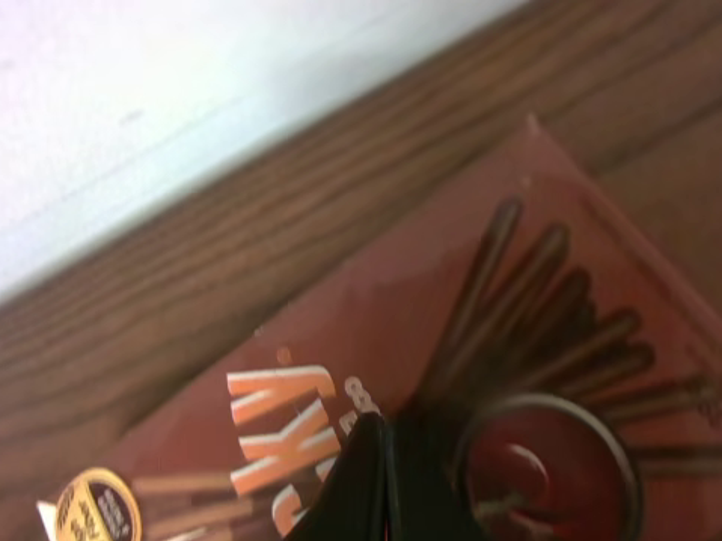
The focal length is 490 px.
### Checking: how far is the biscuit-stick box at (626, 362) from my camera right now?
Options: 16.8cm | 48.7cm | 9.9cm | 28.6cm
9.9cm

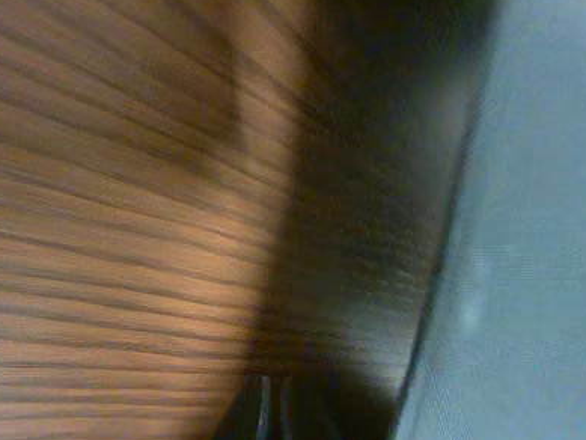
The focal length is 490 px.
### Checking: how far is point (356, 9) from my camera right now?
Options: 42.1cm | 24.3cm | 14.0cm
14.0cm

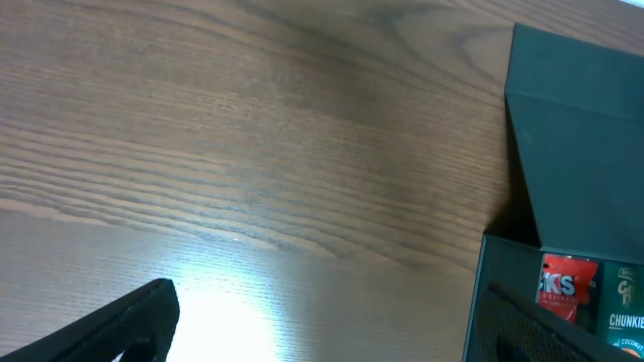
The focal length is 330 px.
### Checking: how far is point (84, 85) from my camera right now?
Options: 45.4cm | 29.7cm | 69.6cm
29.7cm

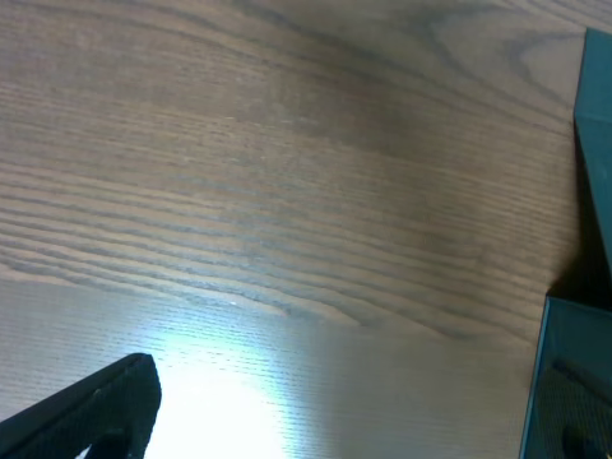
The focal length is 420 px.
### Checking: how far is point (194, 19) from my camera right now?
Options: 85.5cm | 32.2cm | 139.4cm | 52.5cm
32.2cm

